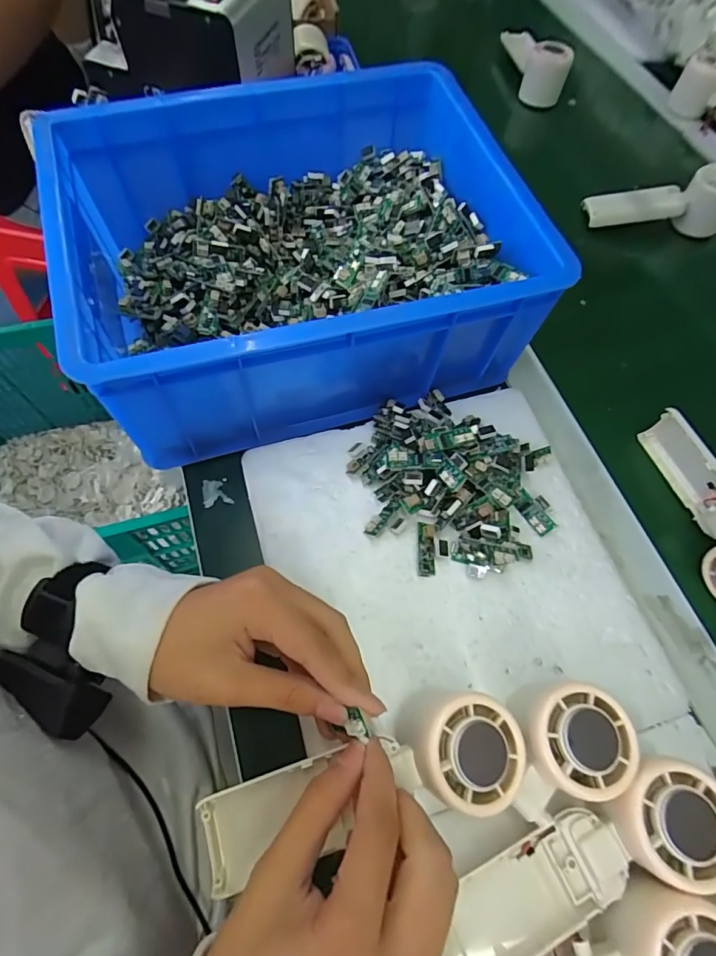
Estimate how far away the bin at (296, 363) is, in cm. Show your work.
Endpoints: (55, 339), (582, 266)
Actual span ≈ 44.5 cm
Span in the image = √((582 − 55)² + (339 − 266)²) = 532 px
Focal length ≈ 460 px
Depth = focal length × actual span / span in the image = 460 × 44.5 / 532 = 38.5 cm
